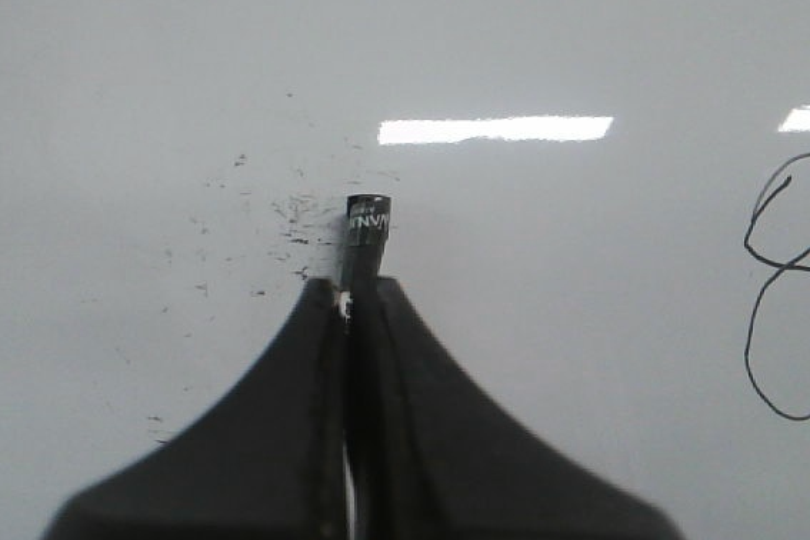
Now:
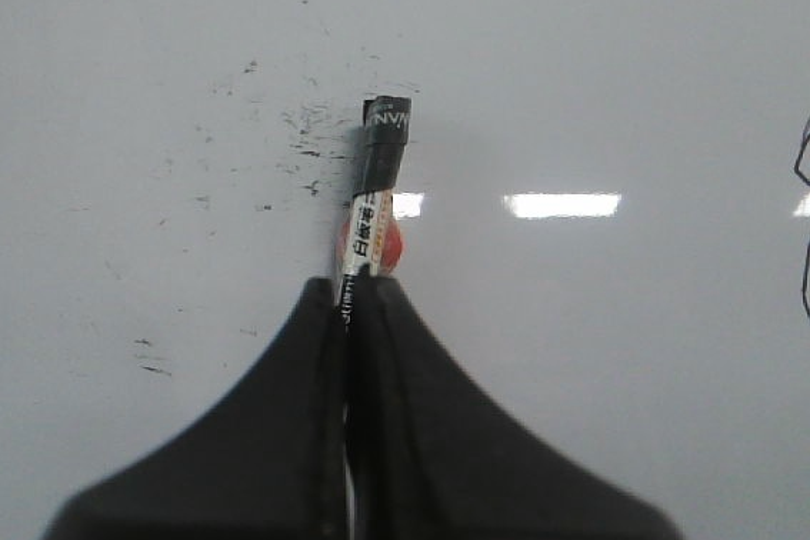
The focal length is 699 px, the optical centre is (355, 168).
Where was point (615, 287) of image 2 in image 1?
[579, 353]
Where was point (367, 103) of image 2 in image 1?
[351, 200]
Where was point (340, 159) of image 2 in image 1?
[327, 245]
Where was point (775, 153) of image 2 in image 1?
[729, 227]
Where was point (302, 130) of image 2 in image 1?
[290, 219]
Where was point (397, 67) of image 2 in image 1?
[379, 157]
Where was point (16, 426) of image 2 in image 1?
[44, 494]
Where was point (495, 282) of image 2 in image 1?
[471, 352]
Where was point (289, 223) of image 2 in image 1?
[282, 306]
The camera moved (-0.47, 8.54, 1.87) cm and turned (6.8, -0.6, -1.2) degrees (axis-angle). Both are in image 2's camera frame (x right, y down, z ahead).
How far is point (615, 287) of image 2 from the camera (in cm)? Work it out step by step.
Same point in image 1: (579, 353)
Lens distortion: small
Without the rotation = (579, 353) rotated by (-6.8, 0.6, 1.2) degrees = (591, 451)
Parallax in y = 451 - 287 = 164 px
Pixels from centre = 451 - 168 = 283 px
Depth = (focal length * move down - pixels from centre * move ahead) / parallax = (699 * 8.54 - 283 * 1.87) / 164 = (5969.46 - 529.21) / 164 = 5440.25 / 164 = 33.2 cm
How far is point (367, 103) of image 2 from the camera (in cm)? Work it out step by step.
Same point in image 1: (351, 200)
Lens distortion: small
Without the rotation = (351, 200) rotated by (-6.8, 0.6, 1.2) degrees = (357, 284)
Parallax in y = 284 - 103 = 181 px
Pixels from centre = 284 - 168 = 116 px
Depth = (focal length * move down - pixels from centre * move ahead) / parallax = (699 * 8.54 - 116 * 1.87) / 181 = (5969.46 - 216.92) / 181 = 5752.54 / 181 = 31.8 cm
